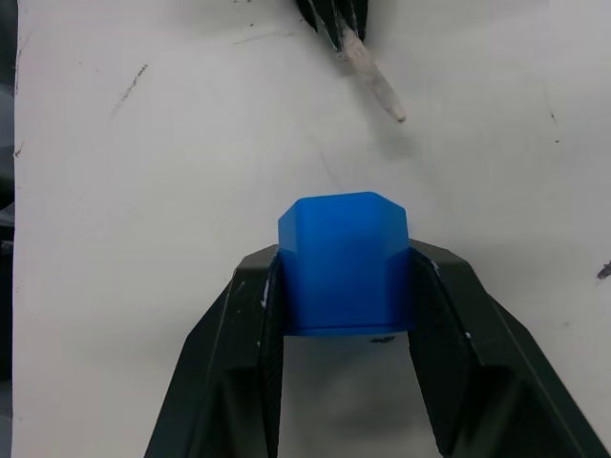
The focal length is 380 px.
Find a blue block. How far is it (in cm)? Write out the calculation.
Pixel: (345, 243)
Endpoints: (342, 194), (347, 333)
Size in pixels = √((347 − 342)² + (333 − 194)²) = 139 px
Actual size ≈ 2.9 cm
Depth = focal length × actual size / size in pixels = 380 × 2.9 / 139 = 7.9 cm
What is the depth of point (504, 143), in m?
0.110
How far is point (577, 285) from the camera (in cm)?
9.7
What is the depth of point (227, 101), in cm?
12.4
